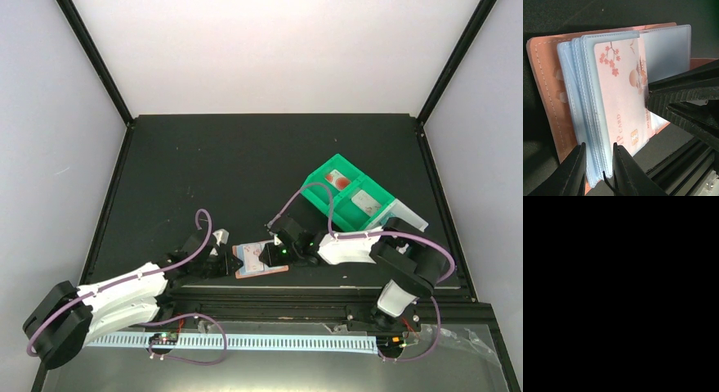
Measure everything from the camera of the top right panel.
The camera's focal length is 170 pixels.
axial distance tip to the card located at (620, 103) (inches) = 1.1
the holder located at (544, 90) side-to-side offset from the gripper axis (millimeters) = left by 29
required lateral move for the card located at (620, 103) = right
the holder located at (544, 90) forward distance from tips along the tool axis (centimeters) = 0.6
